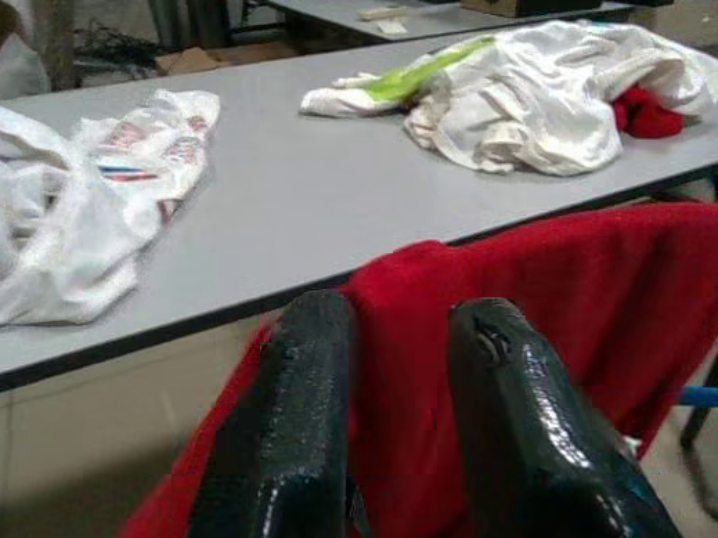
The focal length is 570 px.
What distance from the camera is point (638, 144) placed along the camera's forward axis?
2.131 feet

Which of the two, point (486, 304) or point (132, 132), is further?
point (132, 132)

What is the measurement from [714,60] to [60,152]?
778 millimetres

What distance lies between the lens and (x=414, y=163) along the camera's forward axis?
586 millimetres

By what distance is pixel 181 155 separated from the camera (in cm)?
55.0

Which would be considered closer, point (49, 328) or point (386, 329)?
point (386, 329)

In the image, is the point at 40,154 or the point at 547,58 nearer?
the point at 40,154

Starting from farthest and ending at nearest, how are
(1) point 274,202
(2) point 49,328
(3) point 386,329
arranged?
(1) point 274,202, (2) point 49,328, (3) point 386,329

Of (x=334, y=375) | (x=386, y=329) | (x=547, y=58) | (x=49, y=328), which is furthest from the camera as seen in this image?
(x=547, y=58)

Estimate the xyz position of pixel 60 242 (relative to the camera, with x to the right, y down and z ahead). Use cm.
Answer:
(-21.5, -1.9, 39.5)

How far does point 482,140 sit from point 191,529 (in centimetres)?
60.3

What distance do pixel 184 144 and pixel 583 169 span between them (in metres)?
0.407

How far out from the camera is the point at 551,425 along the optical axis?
62mm

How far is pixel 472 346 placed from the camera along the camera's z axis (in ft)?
0.253

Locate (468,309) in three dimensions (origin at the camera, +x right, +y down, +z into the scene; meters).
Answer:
(0.016, 0.006, 0.085)

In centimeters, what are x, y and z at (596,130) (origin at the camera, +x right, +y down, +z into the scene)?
(25.9, -15.1, 61.0)

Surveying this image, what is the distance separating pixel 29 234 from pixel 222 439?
414mm

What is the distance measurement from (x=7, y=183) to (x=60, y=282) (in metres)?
0.104

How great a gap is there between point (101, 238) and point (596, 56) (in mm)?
607

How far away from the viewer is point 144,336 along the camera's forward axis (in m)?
0.363

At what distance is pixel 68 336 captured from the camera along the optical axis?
35.8 centimetres

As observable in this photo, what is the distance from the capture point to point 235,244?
439 mm

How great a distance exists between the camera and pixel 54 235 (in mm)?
398
